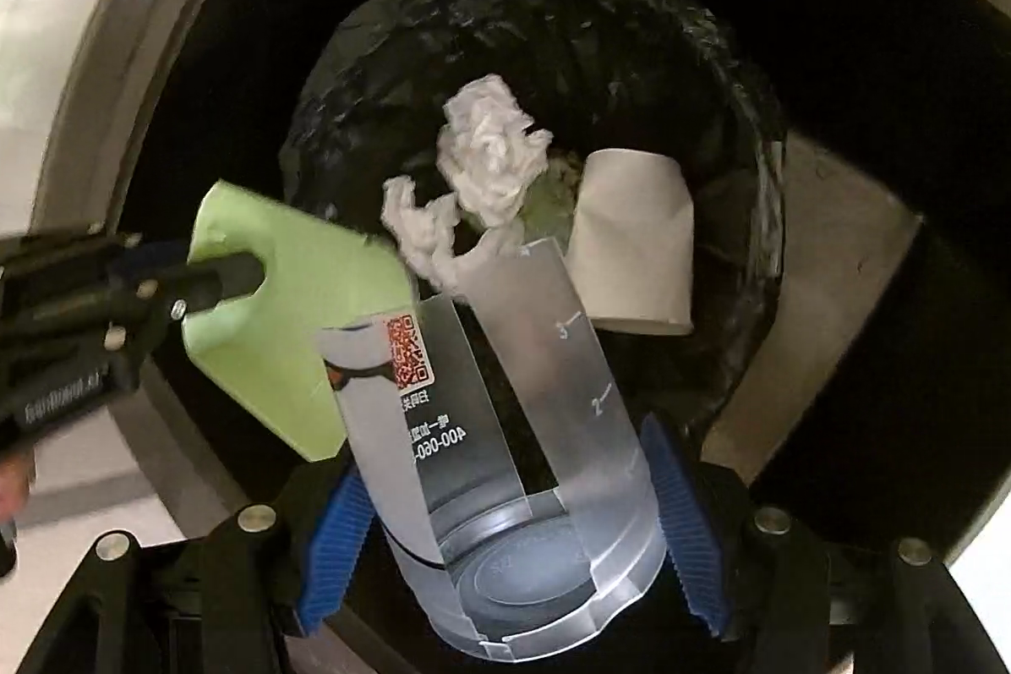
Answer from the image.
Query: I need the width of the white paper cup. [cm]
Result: 6.1 cm.
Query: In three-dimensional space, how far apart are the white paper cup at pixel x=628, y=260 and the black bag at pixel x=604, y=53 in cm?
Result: 10.1 cm.
